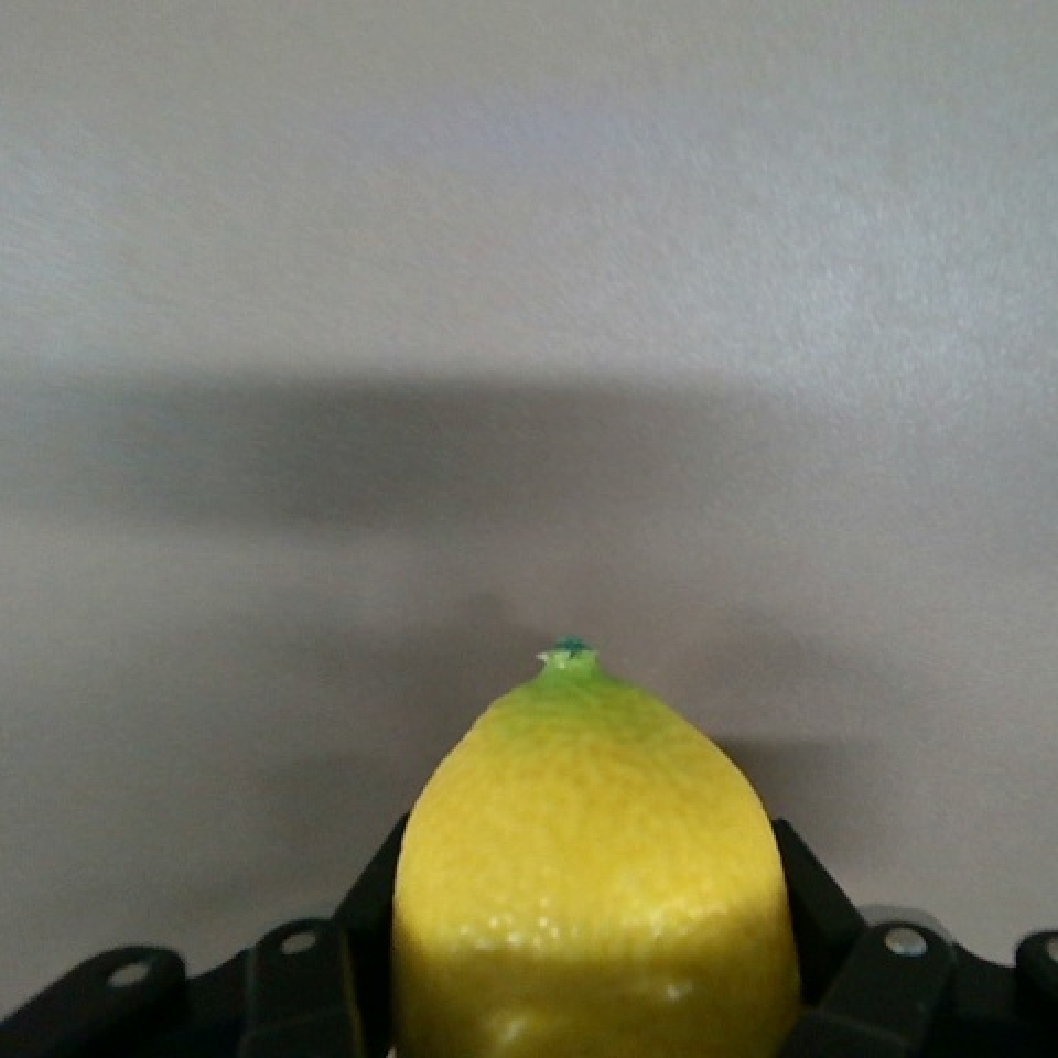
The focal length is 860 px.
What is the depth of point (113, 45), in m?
0.16
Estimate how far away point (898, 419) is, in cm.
16.9
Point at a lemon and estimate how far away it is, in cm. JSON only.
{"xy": [591, 909], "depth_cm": 10.6}
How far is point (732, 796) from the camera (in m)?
0.13
